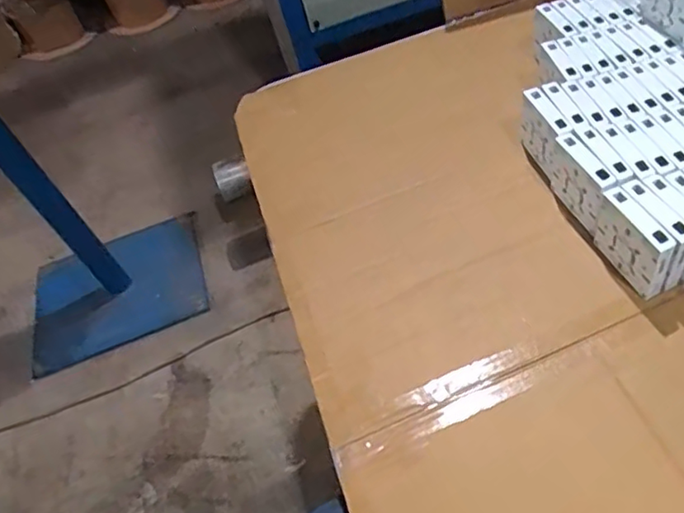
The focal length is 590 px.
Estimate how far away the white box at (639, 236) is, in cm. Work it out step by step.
Edges: (599, 211), (666, 278)
Real span ≈ 9.8 cm
Span in pixels = sqrt((666 - 599)^2 + (278 - 211)^2) = 95 px
Depth = focal length * real span / span in pixels = 590 * 9.8 / 95 = 60.9 cm
